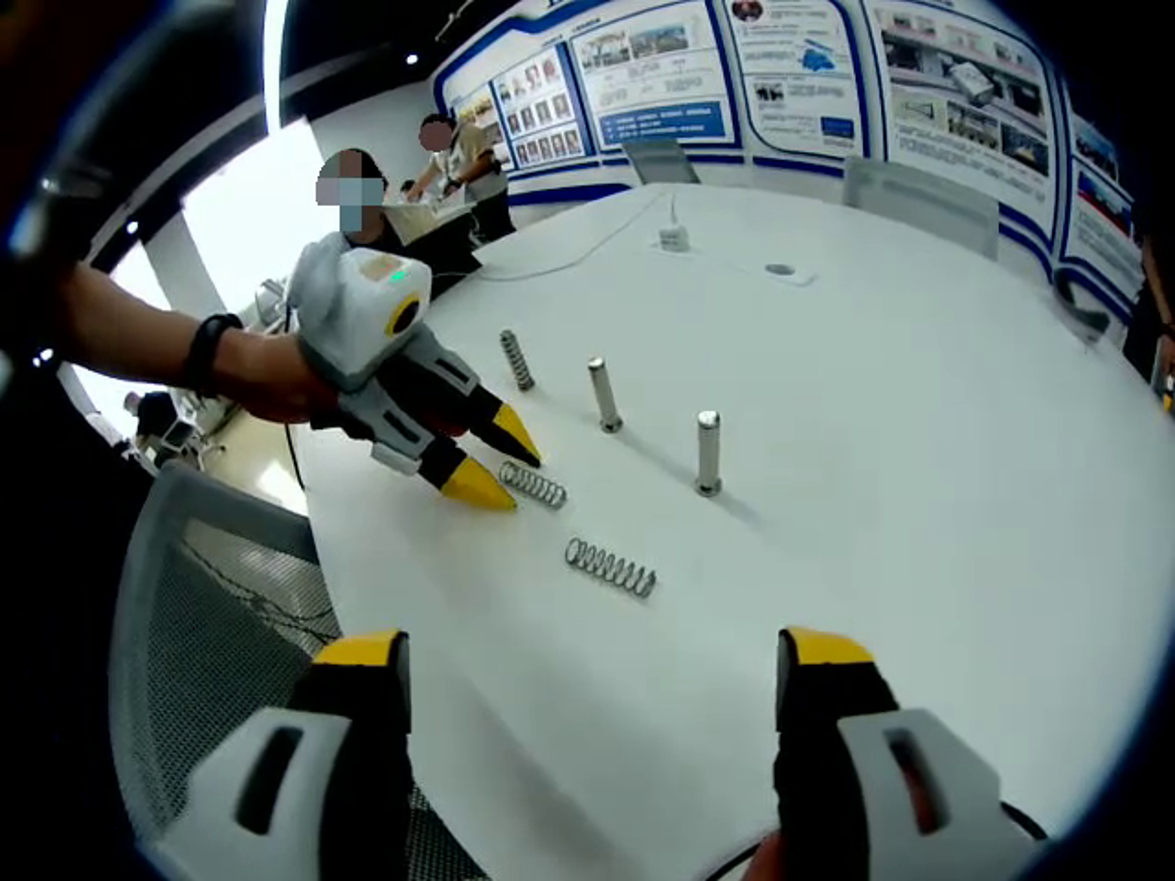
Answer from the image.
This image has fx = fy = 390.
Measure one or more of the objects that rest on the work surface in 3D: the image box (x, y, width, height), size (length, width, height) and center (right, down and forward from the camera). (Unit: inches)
1. silver metal pin: [696, 411, 26, 86], [0.4, 0.3, 2.2], [2.7, 0.4, 8.2] in

